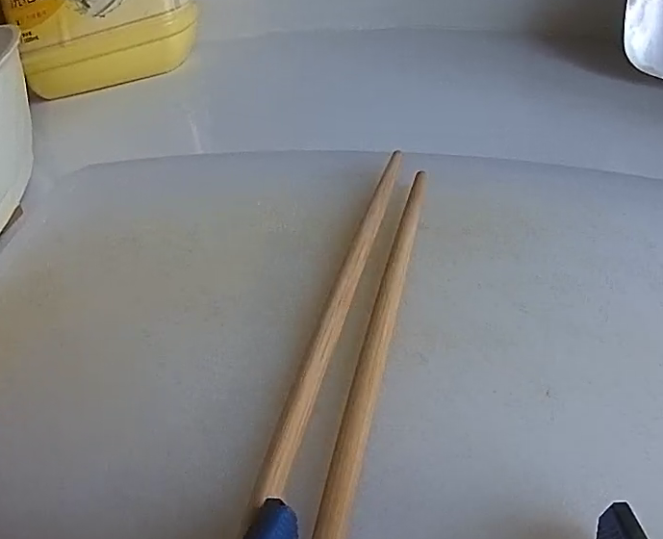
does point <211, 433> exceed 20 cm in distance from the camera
no

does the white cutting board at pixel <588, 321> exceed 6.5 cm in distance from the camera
yes

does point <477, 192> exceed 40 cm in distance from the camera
no

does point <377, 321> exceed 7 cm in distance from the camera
yes

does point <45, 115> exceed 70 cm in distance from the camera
no

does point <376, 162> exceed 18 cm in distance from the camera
yes

